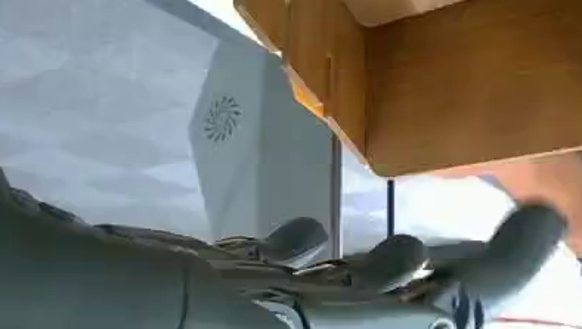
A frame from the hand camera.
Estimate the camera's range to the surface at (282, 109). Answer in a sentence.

The image puts the surface at (282, 109) at a depth of 4.0 feet.

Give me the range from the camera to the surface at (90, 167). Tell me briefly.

The depth of the surface at (90, 167) is 11.4 feet.

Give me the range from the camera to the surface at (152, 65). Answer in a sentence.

The surface at (152, 65) has a depth from the camera of 7.3 feet.

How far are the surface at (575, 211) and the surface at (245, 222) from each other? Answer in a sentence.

The distance separating the surface at (575, 211) and the surface at (245, 222) is roughly 2.0 feet.

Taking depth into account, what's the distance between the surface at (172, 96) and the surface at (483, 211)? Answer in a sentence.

The direct distance between the surface at (172, 96) and the surface at (483, 211) works out to 8.0 feet.

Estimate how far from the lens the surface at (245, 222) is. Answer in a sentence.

The surface at (245, 222) lies at roughly 3.7 feet from the camera.

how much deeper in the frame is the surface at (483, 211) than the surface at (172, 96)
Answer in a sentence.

The surface at (483, 211) is farther from the camera than the surface at (172, 96) by 5.4 feet.

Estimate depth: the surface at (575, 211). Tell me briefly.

The surface at (575, 211) is at a depth of 2.1 feet.

